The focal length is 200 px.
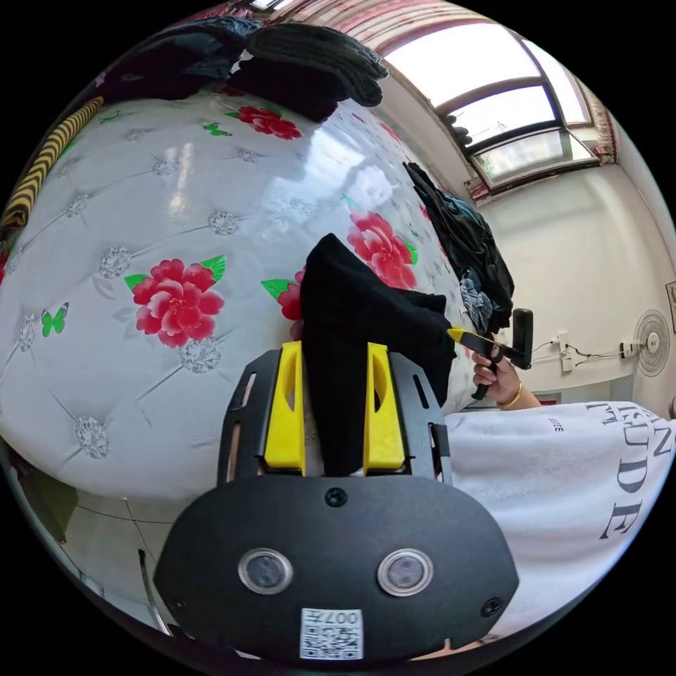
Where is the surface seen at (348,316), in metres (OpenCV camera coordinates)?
(0.009, -0.030, 0.221)

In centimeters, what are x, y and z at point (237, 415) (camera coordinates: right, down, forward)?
(-4.3, 3.0, 7.3)

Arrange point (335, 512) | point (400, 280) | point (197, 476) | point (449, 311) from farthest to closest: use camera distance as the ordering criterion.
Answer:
1. point (449, 311)
2. point (400, 280)
3. point (197, 476)
4. point (335, 512)

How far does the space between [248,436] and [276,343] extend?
162 mm

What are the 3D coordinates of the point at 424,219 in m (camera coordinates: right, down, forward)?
(0.354, -0.526, 0.704)

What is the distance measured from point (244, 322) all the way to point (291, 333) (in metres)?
0.058

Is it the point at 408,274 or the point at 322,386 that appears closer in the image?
the point at 322,386

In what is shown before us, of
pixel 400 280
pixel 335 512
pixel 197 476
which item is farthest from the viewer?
pixel 400 280

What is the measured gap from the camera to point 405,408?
81mm

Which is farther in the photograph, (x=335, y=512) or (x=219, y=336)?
(x=219, y=336)

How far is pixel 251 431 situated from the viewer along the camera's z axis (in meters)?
0.069

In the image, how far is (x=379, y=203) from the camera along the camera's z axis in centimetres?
45.9

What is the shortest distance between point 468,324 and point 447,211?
1.991ft

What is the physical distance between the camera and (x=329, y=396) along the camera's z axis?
8.48 inches

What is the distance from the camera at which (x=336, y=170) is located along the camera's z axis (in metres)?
0.370

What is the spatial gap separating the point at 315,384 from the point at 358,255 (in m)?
0.253

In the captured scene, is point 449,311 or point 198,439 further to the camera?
point 449,311

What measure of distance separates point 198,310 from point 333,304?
145mm

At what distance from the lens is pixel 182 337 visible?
15.3cm

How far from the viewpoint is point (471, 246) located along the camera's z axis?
83.2 cm

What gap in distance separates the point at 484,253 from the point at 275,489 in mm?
1217

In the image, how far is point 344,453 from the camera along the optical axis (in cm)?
21.6

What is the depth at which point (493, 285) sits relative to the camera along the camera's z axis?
2.730 feet
